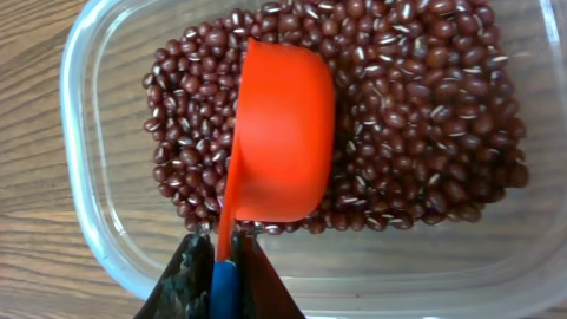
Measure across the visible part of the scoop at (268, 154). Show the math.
Real span ≈ 3.0 cm
Edge pixels: (232, 149), (329, 163)
Apparent span = √((329 − 232)² + (163 − 149)²) = 98 px
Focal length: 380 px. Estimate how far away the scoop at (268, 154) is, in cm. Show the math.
Depth = focal length × real span / apparent span = 380 × 3.0 / 98 = 11.6 cm
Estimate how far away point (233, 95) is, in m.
0.150
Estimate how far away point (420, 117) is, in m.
0.132
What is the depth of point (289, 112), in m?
0.110
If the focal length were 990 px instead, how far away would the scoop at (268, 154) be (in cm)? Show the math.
Depth = focal length × real span / apparent span = 990 × 3.0 / 98 = 30.3 cm
